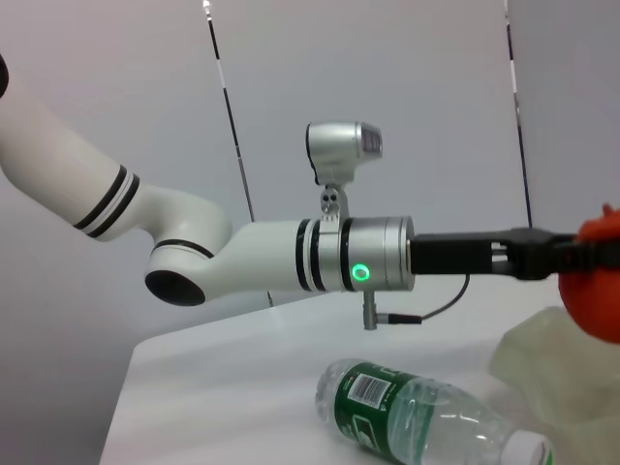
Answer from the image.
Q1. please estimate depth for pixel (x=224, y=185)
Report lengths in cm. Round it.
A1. 81

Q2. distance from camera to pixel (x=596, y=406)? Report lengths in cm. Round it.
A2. 43

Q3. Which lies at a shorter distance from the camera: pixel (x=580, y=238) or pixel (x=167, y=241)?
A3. pixel (x=580, y=238)

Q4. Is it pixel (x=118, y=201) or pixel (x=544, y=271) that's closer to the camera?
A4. pixel (x=544, y=271)

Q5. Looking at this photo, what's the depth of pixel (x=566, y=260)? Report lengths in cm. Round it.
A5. 39

